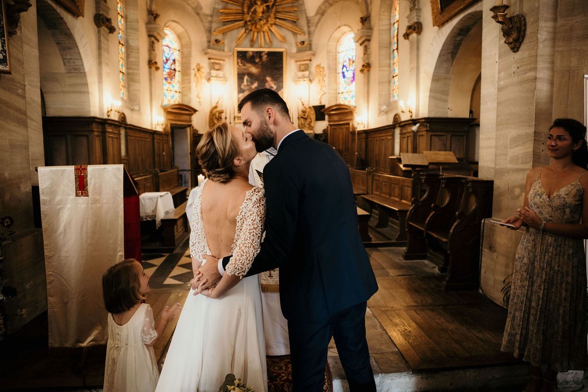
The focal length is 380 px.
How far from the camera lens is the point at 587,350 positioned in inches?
98.7

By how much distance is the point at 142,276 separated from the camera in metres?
2.24

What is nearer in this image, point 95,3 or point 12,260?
point 12,260

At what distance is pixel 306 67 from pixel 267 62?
163 centimetres

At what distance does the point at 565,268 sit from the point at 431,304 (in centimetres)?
176

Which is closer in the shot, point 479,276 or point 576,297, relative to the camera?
point 576,297

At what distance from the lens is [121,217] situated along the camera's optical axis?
9.33 ft

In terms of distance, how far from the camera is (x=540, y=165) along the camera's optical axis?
11.8 feet

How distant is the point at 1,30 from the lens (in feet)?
10.2

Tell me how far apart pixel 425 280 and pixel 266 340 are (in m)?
2.88

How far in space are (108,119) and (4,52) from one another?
18.3ft

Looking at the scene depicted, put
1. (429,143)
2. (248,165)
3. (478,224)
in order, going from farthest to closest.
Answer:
(429,143) → (478,224) → (248,165)

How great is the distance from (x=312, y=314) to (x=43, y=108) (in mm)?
8335

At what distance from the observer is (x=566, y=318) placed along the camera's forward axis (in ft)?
7.97

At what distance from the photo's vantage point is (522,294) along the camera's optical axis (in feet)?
8.46

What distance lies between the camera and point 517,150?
3822 millimetres

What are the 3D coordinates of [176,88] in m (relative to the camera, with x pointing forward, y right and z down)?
(14.60, -4.51, -4.15)

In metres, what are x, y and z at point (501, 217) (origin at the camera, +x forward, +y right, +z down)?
(4.14, 2.26, 0.24)

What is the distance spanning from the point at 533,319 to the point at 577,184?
92cm

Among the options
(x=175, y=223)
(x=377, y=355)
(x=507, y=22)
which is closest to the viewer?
(x=377, y=355)

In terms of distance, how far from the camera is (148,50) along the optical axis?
1193 cm

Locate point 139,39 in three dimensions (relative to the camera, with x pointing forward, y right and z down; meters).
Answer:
(10.98, -4.47, -4.52)

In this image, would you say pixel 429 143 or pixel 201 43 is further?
pixel 201 43
